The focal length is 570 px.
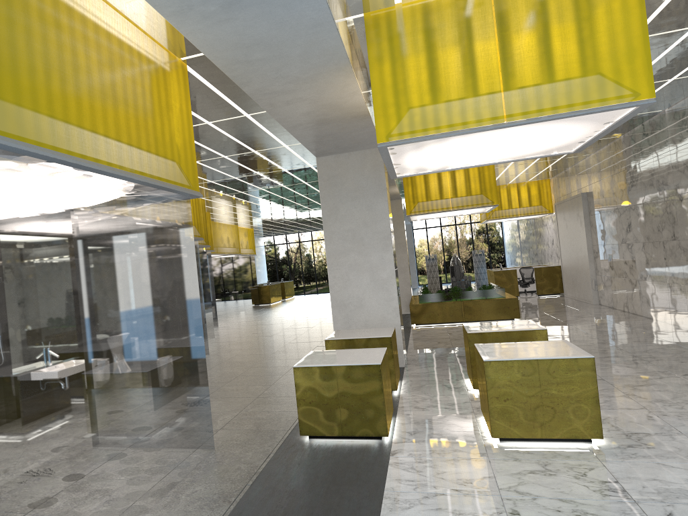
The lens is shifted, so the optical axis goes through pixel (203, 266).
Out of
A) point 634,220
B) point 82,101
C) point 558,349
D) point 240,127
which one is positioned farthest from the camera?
point 634,220

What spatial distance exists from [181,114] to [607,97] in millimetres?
5353

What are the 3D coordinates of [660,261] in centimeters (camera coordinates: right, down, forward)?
(1329, -15, 1674)

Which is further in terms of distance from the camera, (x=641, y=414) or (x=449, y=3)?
(x=641, y=414)

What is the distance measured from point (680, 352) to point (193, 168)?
38.4ft

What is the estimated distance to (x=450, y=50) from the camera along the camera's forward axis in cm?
728

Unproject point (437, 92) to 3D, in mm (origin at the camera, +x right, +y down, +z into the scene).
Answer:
(2994, -2234, 7347)

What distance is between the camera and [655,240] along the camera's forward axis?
16.9 metres

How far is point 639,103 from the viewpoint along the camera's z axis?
259 inches

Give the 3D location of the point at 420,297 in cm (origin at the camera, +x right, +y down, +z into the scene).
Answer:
(817, 118, 2174)

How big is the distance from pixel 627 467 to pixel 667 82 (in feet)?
33.9

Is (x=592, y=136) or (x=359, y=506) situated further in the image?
(x=592, y=136)

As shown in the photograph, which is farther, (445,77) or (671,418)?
(671,418)

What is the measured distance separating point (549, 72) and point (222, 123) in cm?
672

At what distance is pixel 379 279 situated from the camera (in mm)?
14033

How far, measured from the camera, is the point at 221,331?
26741mm

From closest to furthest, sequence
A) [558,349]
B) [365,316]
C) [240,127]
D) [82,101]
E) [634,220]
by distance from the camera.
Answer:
1. [82,101]
2. [558,349]
3. [240,127]
4. [365,316]
5. [634,220]

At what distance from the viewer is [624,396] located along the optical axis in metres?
9.47

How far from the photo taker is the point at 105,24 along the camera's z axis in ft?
21.5

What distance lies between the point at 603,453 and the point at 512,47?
5111 millimetres

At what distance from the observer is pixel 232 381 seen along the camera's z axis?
1404cm

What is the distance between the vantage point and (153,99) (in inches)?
299

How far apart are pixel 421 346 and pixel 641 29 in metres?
11.5
